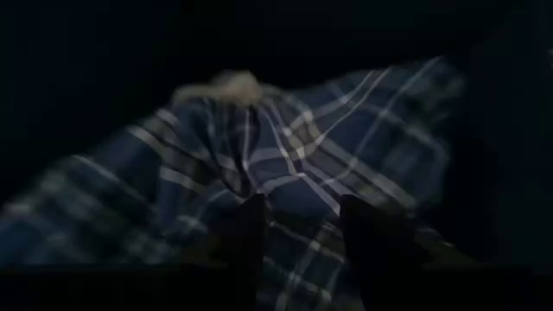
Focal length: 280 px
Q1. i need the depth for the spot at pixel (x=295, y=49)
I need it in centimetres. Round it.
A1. 21 centimetres

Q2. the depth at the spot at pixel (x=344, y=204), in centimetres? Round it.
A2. 10 centimetres

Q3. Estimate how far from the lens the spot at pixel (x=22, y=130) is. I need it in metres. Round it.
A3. 0.16 metres

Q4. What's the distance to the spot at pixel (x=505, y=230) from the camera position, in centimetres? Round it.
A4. 13 centimetres

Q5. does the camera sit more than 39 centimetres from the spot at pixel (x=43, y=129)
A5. Nope

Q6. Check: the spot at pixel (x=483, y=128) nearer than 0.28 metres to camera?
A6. Yep

